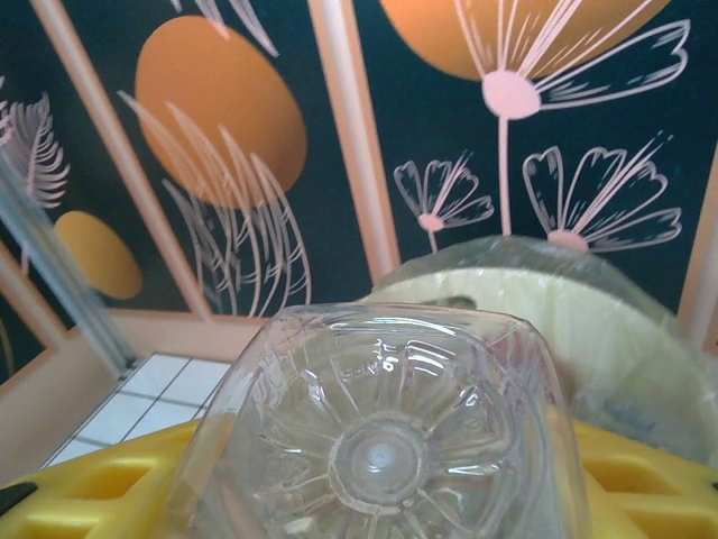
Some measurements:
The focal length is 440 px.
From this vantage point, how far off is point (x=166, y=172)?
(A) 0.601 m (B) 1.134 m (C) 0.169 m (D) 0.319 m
A

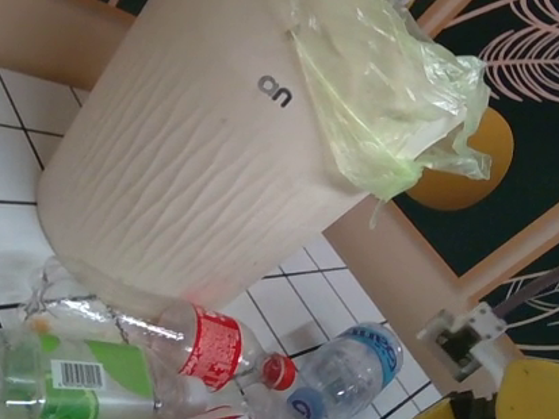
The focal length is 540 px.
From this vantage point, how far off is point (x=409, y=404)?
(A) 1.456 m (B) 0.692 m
B

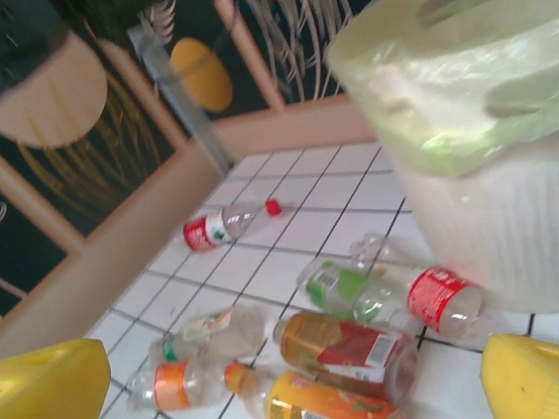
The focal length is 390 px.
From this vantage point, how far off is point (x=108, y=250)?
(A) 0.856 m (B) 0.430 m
A

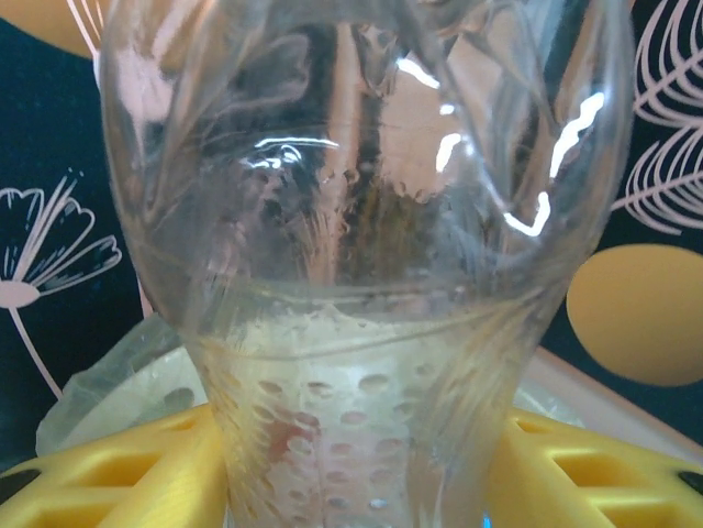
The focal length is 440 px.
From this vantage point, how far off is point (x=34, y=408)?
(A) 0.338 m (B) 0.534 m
A

